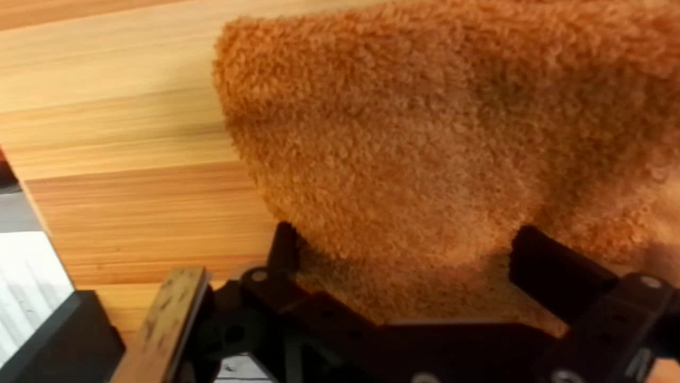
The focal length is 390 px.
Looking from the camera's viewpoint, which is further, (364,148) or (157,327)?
(364,148)

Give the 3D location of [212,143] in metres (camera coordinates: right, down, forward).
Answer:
(-0.051, -0.019, 0.157)

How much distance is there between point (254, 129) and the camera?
0.147 meters

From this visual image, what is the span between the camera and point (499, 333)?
3.76 inches

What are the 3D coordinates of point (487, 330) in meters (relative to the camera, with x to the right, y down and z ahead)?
(0.037, 0.034, 0.097)

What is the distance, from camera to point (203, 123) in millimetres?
154

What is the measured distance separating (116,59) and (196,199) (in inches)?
2.44

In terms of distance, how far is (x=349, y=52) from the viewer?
0.416ft

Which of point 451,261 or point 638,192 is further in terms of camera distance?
point 451,261

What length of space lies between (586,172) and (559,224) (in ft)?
0.071

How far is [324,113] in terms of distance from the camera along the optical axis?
0.138 meters

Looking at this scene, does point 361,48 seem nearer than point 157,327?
No

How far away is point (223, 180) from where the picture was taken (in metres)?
0.164

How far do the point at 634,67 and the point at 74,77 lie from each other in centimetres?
19.6

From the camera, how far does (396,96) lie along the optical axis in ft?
0.429

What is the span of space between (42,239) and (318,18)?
0.175m

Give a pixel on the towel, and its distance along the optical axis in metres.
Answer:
[383, 133], 0.138 metres

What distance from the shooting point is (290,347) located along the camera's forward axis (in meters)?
0.097
